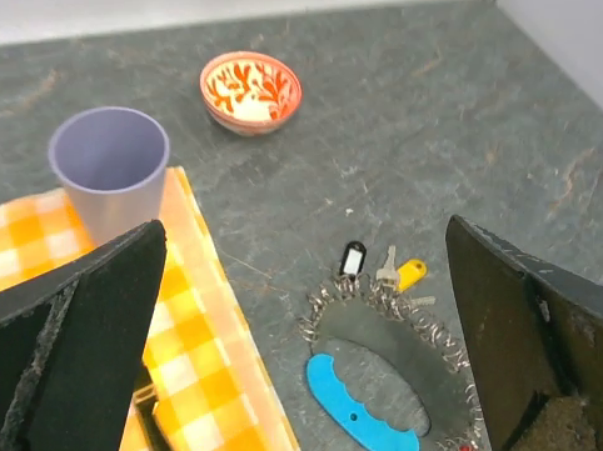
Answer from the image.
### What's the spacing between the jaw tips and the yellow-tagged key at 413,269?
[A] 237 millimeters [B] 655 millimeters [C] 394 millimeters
[C]

